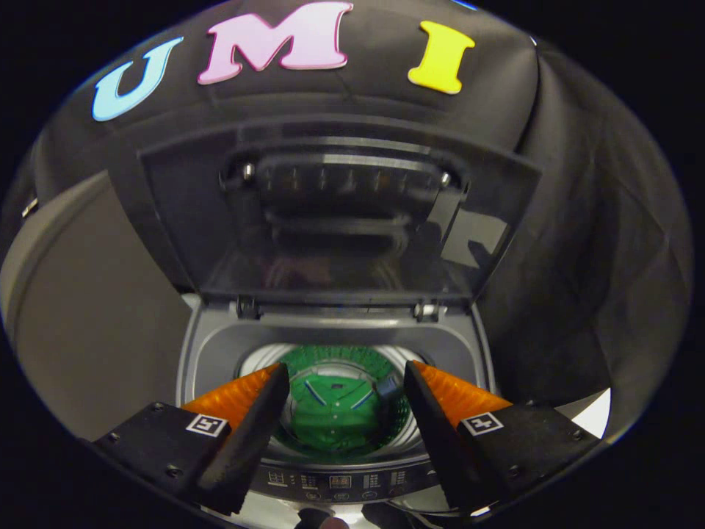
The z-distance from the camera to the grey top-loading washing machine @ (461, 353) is 27.6cm.
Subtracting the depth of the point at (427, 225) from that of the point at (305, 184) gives -3.9cm.
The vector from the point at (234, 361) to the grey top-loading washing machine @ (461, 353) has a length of 31.0cm.
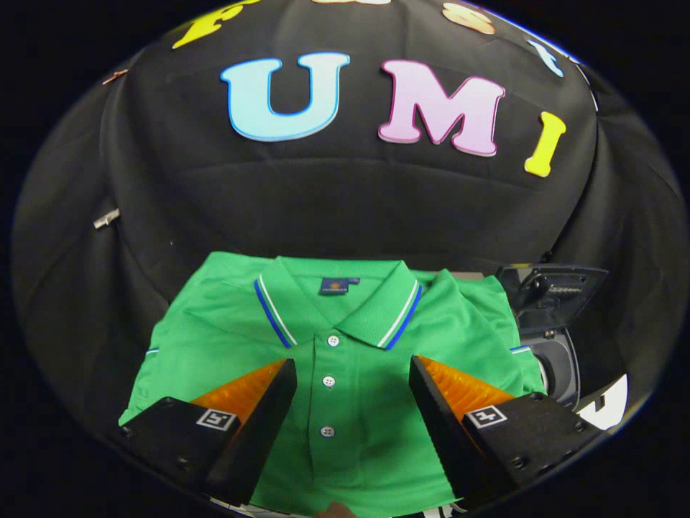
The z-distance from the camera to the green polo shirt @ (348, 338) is 18.7cm.
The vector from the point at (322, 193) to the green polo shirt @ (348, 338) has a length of 53.4cm.
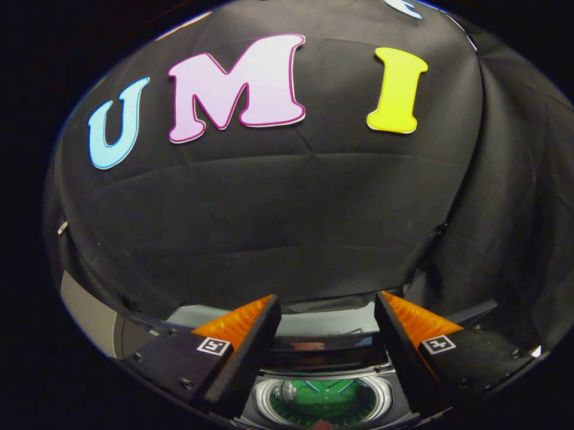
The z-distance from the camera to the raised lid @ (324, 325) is 80.3cm.
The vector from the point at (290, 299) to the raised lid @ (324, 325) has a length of 24.4cm.
